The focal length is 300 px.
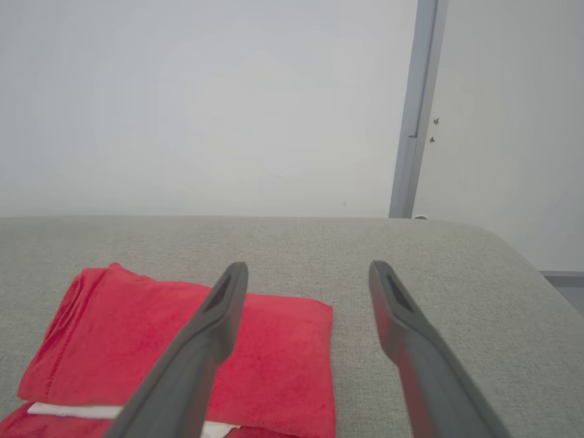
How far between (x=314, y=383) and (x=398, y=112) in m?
0.544

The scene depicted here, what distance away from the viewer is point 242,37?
539mm

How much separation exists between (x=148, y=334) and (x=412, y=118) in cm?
59.2

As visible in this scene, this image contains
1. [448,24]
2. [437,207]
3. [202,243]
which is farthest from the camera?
[437,207]

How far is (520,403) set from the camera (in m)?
0.213

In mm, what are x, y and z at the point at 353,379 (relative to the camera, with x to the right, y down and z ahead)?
(49, 128, 236)

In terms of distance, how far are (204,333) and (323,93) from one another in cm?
57.9

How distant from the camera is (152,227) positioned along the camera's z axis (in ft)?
1.529

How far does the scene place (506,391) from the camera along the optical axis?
8.69 inches

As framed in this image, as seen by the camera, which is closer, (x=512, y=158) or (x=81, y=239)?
(x=81, y=239)

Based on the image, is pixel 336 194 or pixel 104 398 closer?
pixel 104 398

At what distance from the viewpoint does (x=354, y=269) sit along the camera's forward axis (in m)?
0.357

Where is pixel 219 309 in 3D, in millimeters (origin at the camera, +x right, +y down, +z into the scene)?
(-20, 25, 85)

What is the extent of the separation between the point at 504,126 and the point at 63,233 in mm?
860

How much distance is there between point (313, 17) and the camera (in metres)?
0.522

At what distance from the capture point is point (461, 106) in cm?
61.6

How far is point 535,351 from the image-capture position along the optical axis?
0.817 ft

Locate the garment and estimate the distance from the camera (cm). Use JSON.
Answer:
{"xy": [94, 340], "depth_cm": 22.0}
